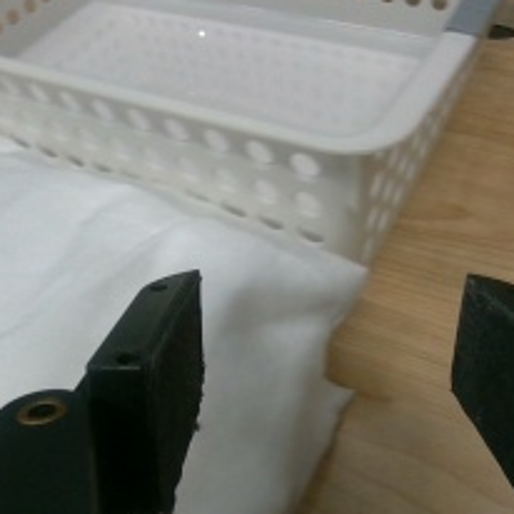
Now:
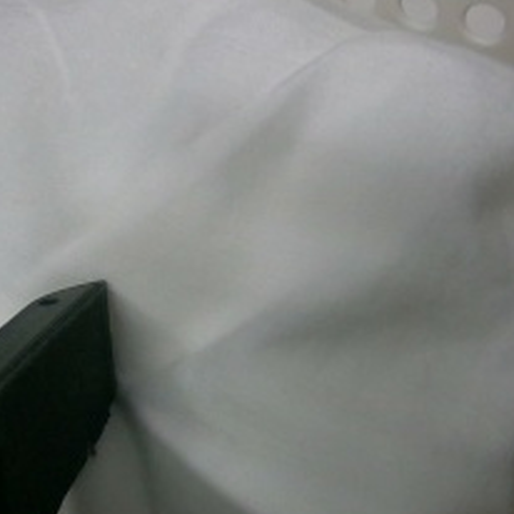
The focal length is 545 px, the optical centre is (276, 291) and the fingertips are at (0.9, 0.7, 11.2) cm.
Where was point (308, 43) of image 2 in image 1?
[157, 221]
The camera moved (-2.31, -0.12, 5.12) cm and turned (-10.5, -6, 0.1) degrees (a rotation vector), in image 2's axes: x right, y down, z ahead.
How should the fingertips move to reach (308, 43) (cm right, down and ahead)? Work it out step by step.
Match in image 1: (157, 221)
Lens distortion: small
With the camera's turn undone = (157, 221) rotated by (10.5, 6, -0.1) degrees = (212, 118)
Parallax in x = 212 - 308 = -96 px
Pixels from centre = 212 - 276 = -64 px
Depth = (focal length * move right - pixels from centre * move ahead) / parallax = (545 * (-2.31) - (-64) * 5.12) / (-96) = (-1258.95 - (-327.68)) / (-96) = -931.27 / (-96) = 9.7 cm
Right of the camera = (x - centre x) * depth / focal length = (308 - 276) * 9.7 / 545 = 0.6 cm
Down from the camera = (y - centre y) * depth / focal length = (43 - 291) * 9.7 / 545 = -4.4 cm
From the fingertips = (right, down, depth) - fingertips = (0.6, -4.4, 9.7) - (0.9, 0.7, 11.2) = (-0.3, -5.1, -1.5) cm
Between the fingers? no
